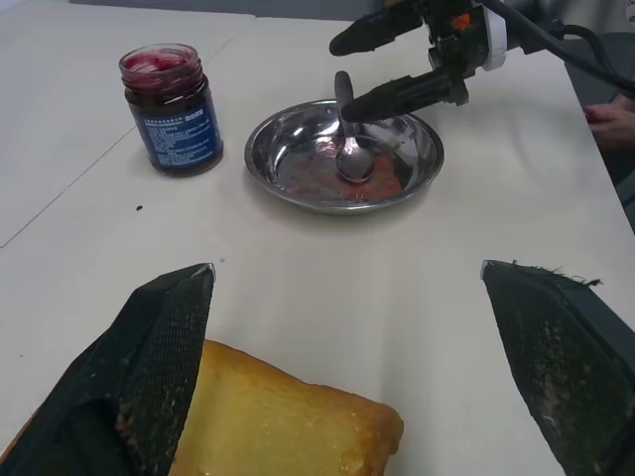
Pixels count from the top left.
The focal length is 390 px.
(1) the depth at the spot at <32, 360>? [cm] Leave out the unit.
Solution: 19.4
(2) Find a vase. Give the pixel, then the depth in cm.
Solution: no vase visible
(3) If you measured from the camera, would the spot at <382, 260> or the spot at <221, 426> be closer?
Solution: spot at <221, 426>
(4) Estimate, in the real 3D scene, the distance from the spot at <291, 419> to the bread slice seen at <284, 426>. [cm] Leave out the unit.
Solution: 0.4
